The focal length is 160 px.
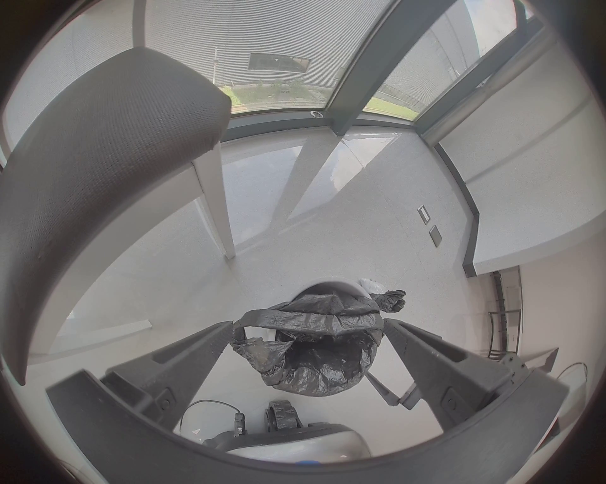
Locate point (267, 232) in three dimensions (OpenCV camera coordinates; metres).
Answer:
(-0.119, -0.034, 0.535)

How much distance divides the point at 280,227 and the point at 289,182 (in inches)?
8.13

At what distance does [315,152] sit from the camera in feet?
2.406

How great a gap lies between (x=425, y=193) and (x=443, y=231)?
0.327 meters

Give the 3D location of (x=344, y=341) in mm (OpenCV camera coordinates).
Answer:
(92, 219, 322)

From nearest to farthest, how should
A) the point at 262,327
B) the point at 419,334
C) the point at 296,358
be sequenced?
the point at 419,334, the point at 262,327, the point at 296,358

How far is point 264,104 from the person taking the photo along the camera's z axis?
0.584 metres

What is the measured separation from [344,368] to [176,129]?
0.406 meters

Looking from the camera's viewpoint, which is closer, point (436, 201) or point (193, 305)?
point (193, 305)

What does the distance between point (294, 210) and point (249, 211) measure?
16.2 centimetres

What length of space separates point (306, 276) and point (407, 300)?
0.542 metres

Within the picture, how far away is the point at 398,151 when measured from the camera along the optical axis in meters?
1.116

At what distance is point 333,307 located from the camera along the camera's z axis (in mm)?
278

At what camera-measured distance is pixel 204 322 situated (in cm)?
39.3

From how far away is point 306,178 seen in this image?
2.181 feet

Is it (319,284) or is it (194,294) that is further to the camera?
(194,294)

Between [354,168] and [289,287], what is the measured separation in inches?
27.14

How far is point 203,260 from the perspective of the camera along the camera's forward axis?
1.445 ft

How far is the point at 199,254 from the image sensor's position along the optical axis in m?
0.442

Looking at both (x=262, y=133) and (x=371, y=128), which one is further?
(x=371, y=128)

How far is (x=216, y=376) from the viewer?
354mm

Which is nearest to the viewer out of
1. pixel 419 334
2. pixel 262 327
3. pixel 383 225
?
pixel 419 334

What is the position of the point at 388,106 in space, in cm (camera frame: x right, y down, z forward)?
(70.9, -113.3, 101.1)
